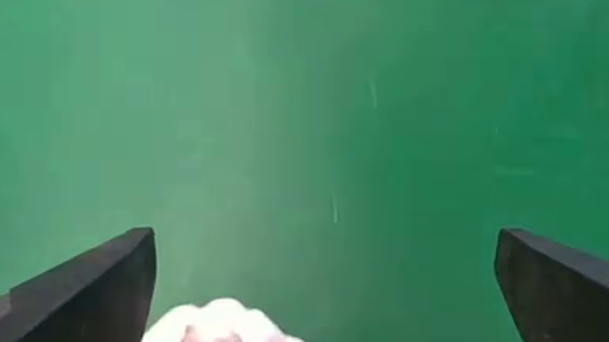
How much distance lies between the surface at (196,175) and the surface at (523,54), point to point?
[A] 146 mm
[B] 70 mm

A

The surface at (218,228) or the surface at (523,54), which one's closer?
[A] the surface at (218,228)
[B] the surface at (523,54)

A

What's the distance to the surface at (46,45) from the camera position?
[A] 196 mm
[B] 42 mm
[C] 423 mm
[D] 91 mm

A

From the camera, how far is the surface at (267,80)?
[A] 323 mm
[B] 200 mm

B

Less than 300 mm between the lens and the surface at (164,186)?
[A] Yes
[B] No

A

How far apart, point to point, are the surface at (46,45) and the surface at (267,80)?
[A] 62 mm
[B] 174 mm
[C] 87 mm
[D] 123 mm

C

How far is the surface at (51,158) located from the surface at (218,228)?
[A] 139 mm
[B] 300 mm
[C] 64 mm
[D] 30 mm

C

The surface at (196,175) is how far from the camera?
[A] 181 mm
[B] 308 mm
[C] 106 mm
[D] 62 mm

A

